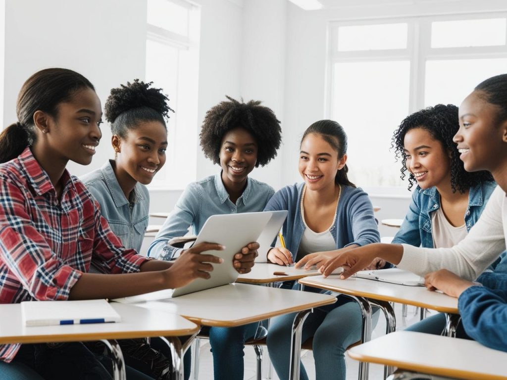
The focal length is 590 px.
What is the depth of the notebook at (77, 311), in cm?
135.1
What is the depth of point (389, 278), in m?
2.145
